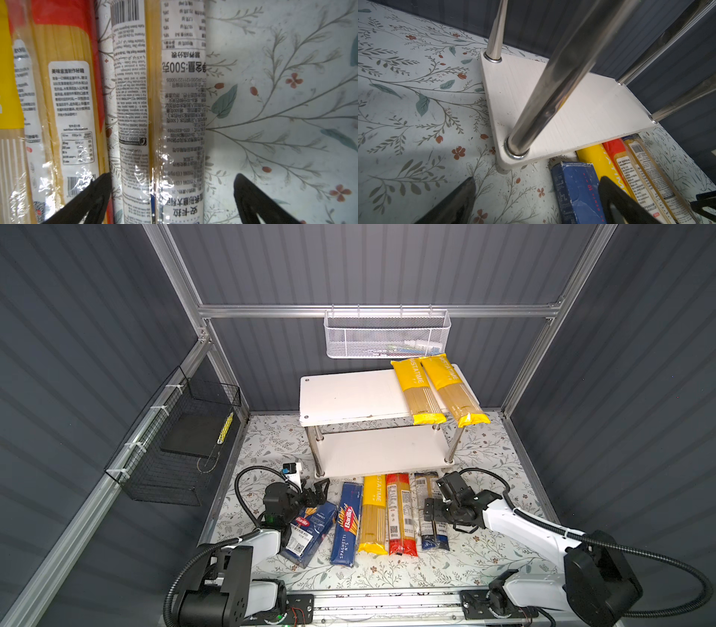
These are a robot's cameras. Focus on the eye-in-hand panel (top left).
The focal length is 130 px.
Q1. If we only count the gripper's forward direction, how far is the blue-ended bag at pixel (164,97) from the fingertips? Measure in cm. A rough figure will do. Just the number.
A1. 3

